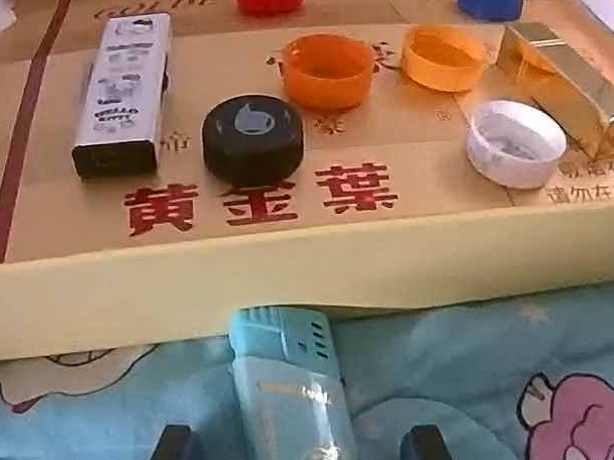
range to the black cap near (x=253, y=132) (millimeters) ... 171
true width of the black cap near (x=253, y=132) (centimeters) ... 3
